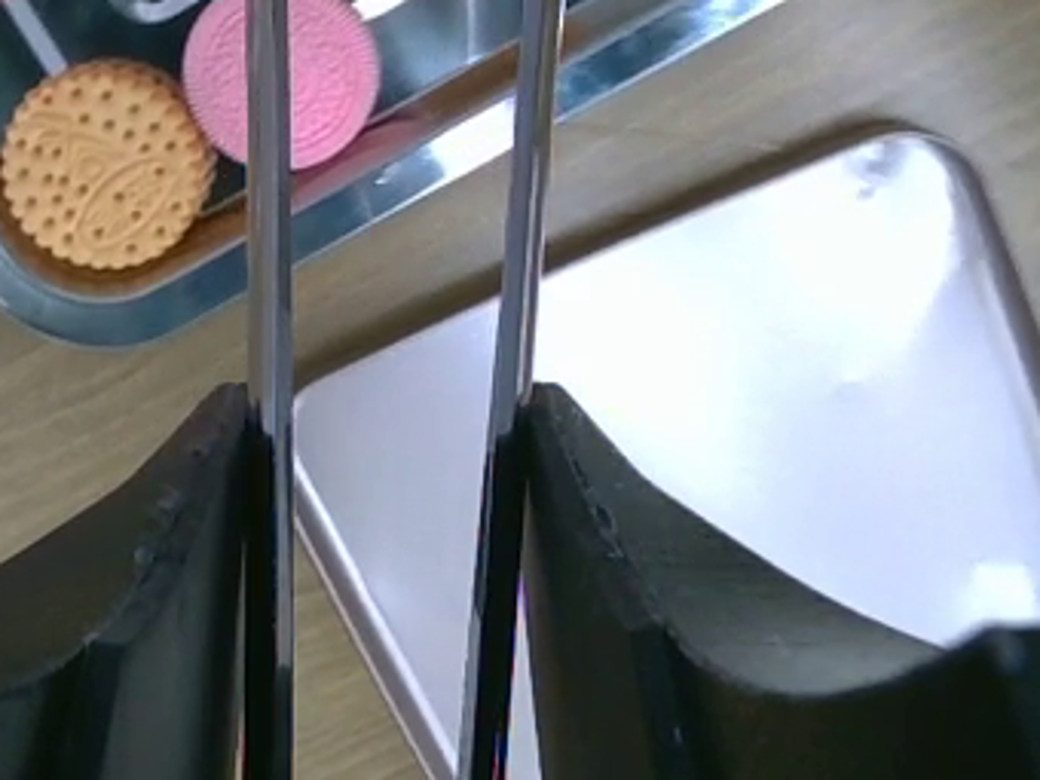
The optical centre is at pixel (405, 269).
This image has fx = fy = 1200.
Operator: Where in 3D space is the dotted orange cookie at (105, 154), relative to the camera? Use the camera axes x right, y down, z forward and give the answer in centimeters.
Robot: (-6.9, -2.7, 27.7)
